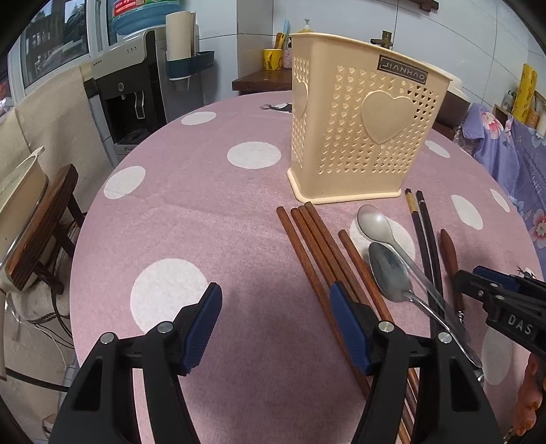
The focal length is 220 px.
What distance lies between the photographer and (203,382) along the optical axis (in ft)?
0.342

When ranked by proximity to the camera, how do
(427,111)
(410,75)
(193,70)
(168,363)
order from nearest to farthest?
(168,363) < (410,75) < (427,111) < (193,70)

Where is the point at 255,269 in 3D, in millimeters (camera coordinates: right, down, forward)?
(-14, 37, 162)

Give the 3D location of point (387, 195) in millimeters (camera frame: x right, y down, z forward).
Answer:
(131, -31, 219)

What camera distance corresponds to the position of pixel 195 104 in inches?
28.26

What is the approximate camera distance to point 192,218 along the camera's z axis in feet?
0.644

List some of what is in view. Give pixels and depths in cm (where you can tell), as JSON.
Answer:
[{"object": "cream perforated utensil holder", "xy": [359, 134], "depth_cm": 15.7}, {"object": "brown-handled utensil", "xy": [450, 260], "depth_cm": 15.6}, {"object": "water dispenser", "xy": [132, 93]}, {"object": "yellow mug", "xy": [271, 60], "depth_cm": 75.3}]

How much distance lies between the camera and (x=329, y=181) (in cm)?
19.5

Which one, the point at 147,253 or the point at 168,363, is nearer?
the point at 168,363

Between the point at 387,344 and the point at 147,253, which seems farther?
the point at 147,253

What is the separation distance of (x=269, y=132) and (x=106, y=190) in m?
0.258

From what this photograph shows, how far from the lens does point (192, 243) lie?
0.582 ft

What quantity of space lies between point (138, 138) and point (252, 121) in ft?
2.037

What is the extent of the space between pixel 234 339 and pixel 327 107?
0.173 metres

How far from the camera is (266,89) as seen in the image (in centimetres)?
61.9

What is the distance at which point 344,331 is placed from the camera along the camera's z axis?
0.087m

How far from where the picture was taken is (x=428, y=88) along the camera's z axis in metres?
0.120
